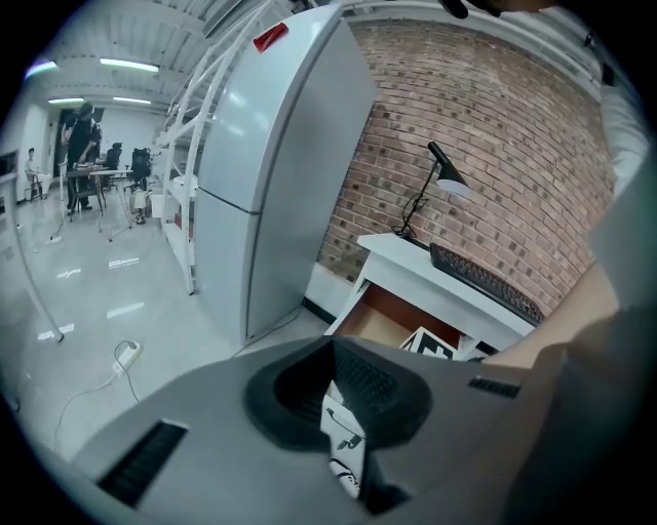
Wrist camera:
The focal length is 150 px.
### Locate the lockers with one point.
No lockers visible.

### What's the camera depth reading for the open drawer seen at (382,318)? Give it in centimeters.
45.5

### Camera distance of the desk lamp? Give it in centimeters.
51.4

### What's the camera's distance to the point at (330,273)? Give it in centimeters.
101.2

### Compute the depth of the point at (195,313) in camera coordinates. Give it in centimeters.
71.2

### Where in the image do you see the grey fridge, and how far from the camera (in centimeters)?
(276,163), 40.7cm

